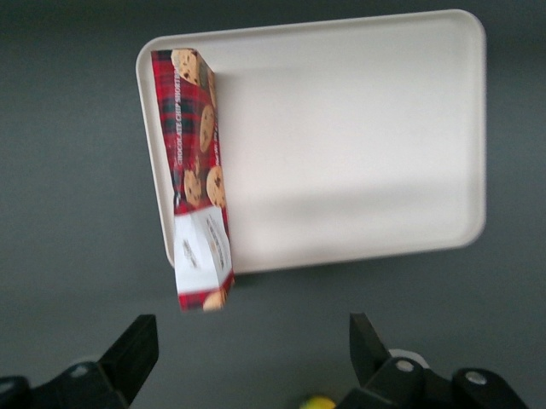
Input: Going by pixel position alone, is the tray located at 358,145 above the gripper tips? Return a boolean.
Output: true
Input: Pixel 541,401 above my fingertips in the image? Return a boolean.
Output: false
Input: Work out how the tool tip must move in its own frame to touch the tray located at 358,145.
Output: 10.6 cm right, 8.8 cm up, 22.3 cm forward
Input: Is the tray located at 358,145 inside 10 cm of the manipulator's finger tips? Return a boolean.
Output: false
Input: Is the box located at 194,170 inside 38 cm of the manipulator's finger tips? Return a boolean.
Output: true
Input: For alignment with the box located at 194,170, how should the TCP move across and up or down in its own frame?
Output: 5.6 cm left, 6.4 cm up
